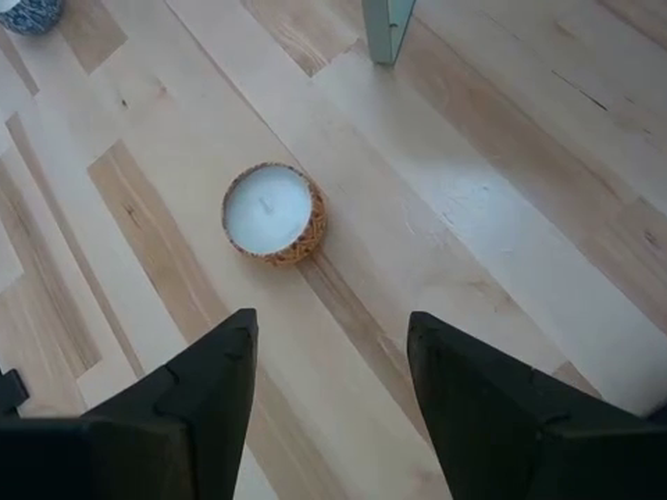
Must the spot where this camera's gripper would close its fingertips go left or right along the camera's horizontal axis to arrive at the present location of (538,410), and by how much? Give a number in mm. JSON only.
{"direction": "right", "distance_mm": 28}

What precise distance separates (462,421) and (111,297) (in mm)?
299

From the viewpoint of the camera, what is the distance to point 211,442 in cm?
6.7

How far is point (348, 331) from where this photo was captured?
27.8 centimetres

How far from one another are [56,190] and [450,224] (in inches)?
12.08

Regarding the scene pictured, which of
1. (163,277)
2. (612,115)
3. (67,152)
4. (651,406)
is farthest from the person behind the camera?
(67,152)

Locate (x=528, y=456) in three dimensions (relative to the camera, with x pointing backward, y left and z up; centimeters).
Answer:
(-6.4, -2.7, -2.8)

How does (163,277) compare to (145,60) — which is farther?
(145,60)

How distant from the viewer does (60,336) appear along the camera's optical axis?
1.047ft

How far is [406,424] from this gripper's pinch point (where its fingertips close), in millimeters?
175

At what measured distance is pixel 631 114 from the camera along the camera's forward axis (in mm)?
271

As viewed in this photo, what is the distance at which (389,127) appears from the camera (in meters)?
0.300

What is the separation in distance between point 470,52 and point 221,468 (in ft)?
0.980

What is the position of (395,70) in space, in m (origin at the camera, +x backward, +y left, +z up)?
(-0.308, -0.041, 0.120)

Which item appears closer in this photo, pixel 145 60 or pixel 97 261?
pixel 97 261

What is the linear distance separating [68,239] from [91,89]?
0.431 ft

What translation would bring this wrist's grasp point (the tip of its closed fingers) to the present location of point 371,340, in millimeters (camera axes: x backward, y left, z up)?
(-164, -22, -35)

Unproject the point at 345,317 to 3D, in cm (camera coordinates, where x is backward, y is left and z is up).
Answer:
(-28.0, -0.7, -4.1)

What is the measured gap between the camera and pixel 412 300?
10.77 inches

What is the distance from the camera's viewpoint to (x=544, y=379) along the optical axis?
0.245ft

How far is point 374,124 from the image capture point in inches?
11.94

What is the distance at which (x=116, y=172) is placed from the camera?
0.341m

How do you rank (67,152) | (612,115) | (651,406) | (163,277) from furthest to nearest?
(67,152) → (163,277) → (612,115) → (651,406)

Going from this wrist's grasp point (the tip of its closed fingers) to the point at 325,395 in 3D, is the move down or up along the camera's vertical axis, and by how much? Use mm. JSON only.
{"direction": "down", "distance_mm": 68}

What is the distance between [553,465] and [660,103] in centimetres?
28.2

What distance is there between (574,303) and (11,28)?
0.485 metres

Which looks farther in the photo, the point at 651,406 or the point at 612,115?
the point at 612,115
